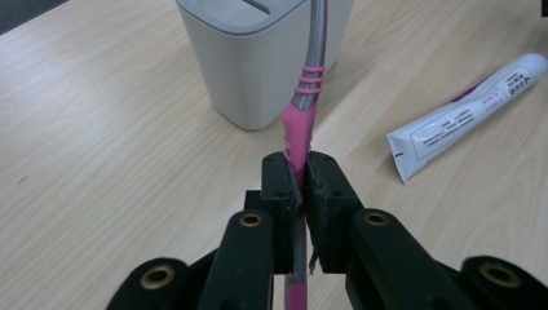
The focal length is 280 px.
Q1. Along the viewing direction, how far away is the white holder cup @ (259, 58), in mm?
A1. Its depth is about 191 mm.

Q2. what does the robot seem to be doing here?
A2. probably putting a toothbrush into or taking it out of a holder

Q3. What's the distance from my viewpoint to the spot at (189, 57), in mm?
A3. That's 314 mm.

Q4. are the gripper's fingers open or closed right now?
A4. closed, pinching something between them

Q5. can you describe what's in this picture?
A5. a black gripper is holding a pink and grey toothbrush upright over a light wood-look table. behind it is a pale grey plastic container with an opening in the top, and a white and purple tube lies on the table to the right.

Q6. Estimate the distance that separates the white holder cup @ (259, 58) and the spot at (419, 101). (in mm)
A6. The distance is about 183 mm.

